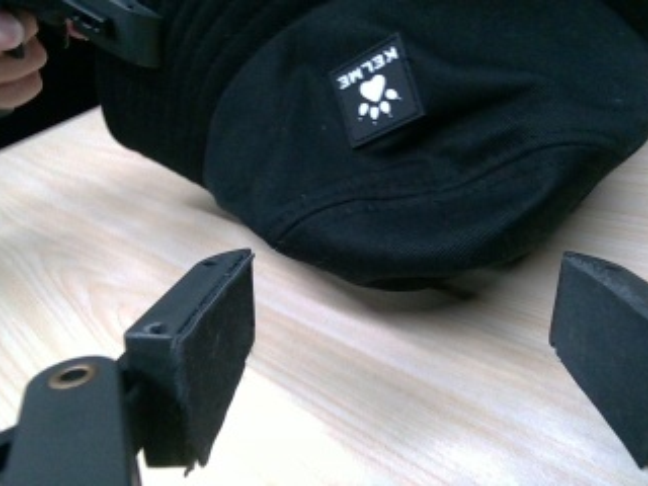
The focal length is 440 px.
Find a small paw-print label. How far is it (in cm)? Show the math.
Location: (373, 84)
Opposite edges: (340, 101), (412, 79)
Apparent size = √((412 − 340)² + (101 − 79)²) = 75 px
Actual size ≈ 2.7 cm
Distance = focal length × actual size ÷ apparent size = 440 × 2.7 ÷ 75 = 15.8 cm
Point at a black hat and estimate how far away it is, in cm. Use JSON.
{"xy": [399, 128], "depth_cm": 15.0}
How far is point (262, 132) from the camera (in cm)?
18.6
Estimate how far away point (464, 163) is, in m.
0.15
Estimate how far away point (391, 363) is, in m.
0.17
